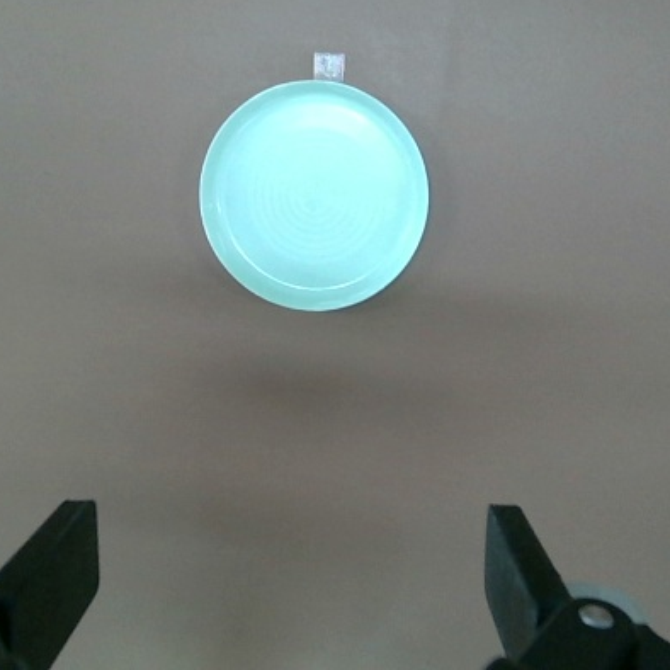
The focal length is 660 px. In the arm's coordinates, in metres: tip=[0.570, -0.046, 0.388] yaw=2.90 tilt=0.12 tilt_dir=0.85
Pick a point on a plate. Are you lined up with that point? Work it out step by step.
Plate: pixel (313, 172)
Where the gripper would land: (349, 251)
Offset right in the picture ≈ -0.029 m
Offset up in the picture ≈ 0.066 m
Picture right, in the arm's axes = (cos(yaw), sin(yaw)) = (cos(2.90), sin(2.90)) = (-0.971, 0.239)
Picture up, in the arm's axes = (-sin(yaw), cos(yaw)) = (-0.239, -0.971)
Move = offset right * picture right + offset up * picture up = -0.029 * (-0.971, 0.239) + 0.066 * (-0.239, -0.971) = (0.012, -0.071) m
New position = tip + move = (0.570, -0.046) + (0.012, -0.071) = (0.582, -0.117) m
Distance to move = sqrt(0.012^2 + (-0.071)^2) = 0.072 m
Lined up (within 0.02 m)? 0.072 >= 0.02, so no
